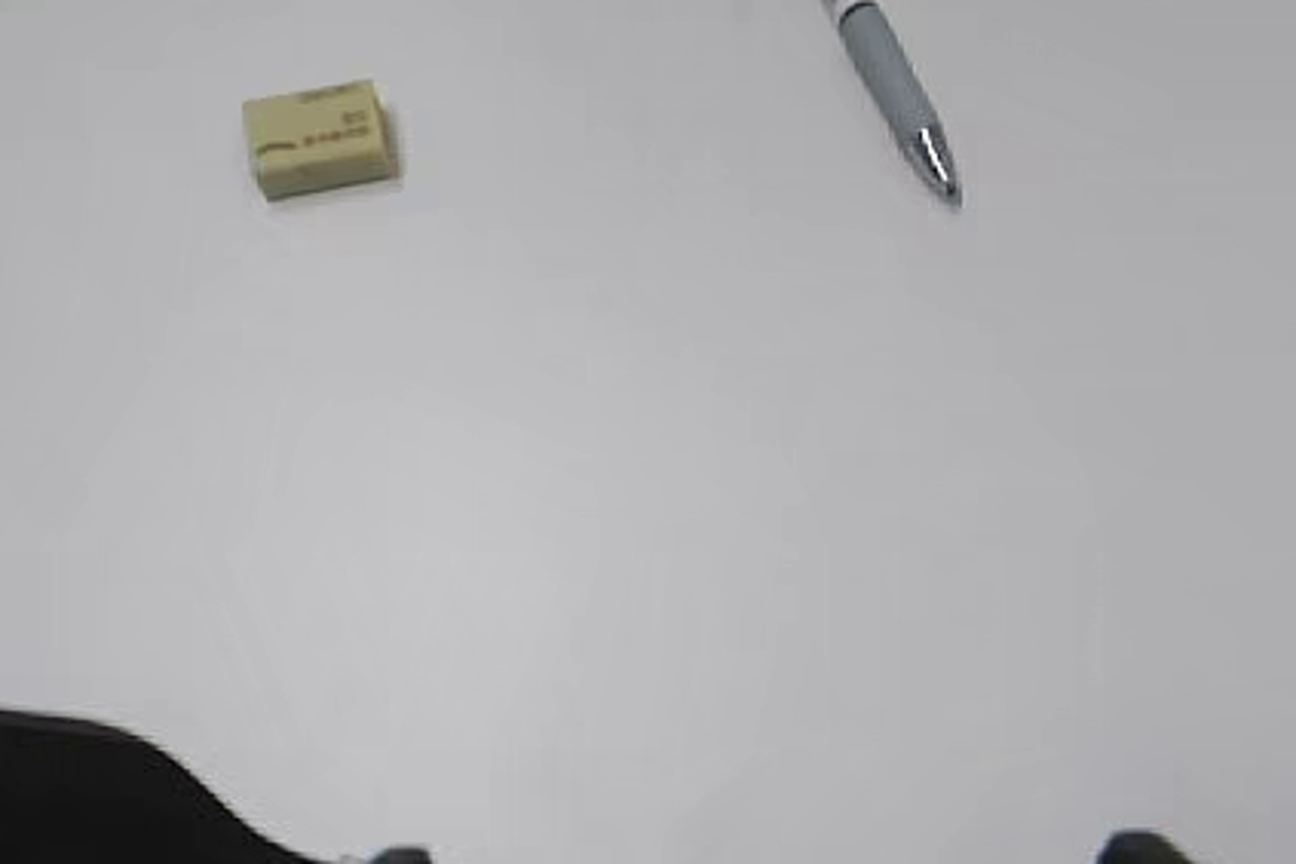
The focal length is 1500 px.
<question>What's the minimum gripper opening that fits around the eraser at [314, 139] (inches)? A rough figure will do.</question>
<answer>Around 1 inch across.</answer>
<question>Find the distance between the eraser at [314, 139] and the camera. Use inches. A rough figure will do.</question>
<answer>It's about 14 inches away.</answer>
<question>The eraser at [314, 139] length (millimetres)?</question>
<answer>Around 32 millimetres, longest side.</answer>
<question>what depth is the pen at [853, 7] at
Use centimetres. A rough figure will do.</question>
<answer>Roughly 38 centimetres.</answer>
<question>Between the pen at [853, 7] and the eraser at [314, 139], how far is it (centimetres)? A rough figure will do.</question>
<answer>About 14 centimetres, straight-line.</answer>
